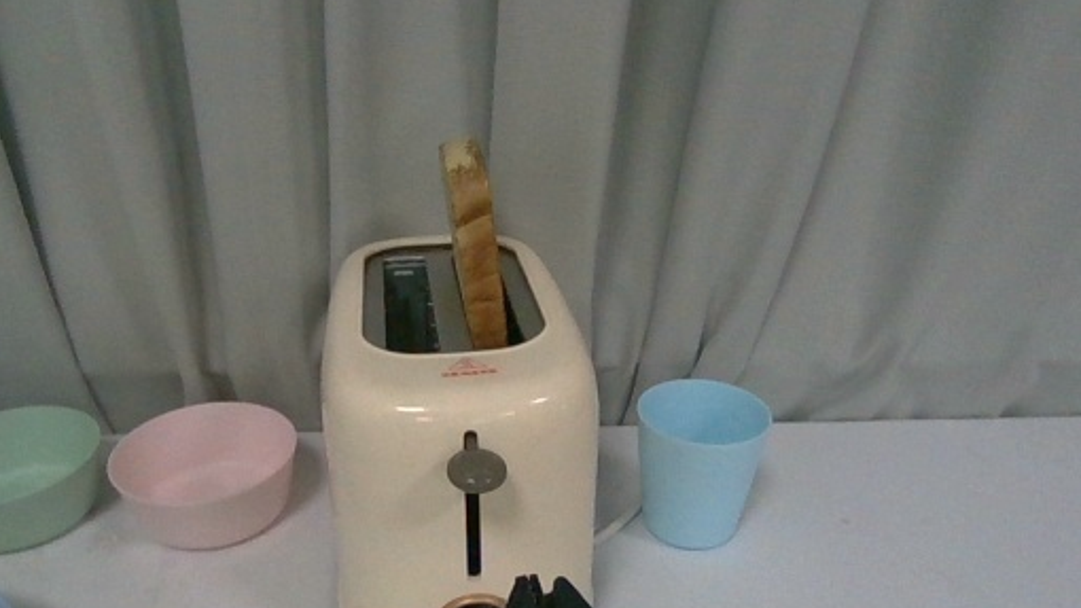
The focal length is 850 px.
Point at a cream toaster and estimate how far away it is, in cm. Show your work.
Pixel: (461, 448)
Edge pixels: (327, 452), (596, 452)
Size in the image = 596 - 327 = 269 px
Real size ≈ 12.2 cm
Depth = focal length × real size / size in the image = 850 × 12.2 / 269 = 38.6 cm
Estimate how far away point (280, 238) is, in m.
0.522
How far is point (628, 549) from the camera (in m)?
0.515
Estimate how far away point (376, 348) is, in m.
0.392
